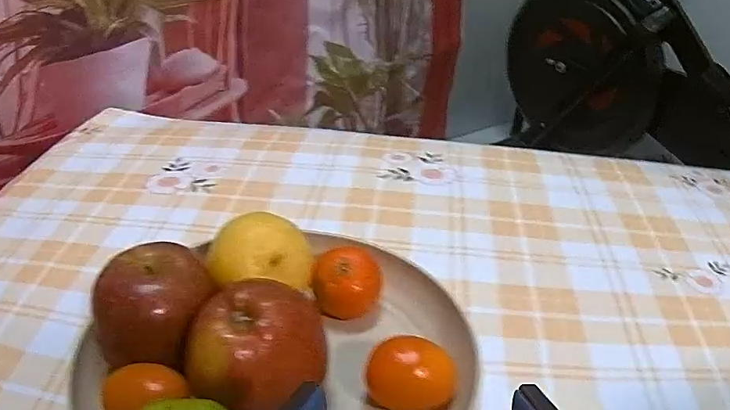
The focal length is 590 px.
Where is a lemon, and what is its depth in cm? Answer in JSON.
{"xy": [260, 247], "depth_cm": 28.2}
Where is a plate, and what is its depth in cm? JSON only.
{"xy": [429, 290], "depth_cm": 31.6}
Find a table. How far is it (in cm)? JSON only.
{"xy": [624, 259], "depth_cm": 39.8}
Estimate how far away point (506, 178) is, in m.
0.48
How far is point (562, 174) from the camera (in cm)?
50.0
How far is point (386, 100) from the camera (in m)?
1.00
